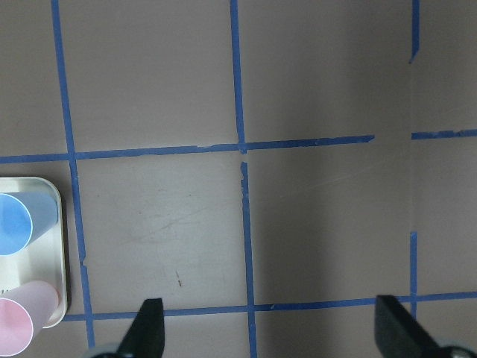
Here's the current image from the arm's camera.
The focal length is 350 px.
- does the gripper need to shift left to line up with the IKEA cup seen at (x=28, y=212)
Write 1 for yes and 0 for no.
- 1
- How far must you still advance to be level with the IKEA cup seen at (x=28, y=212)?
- 0.25 m ahead.
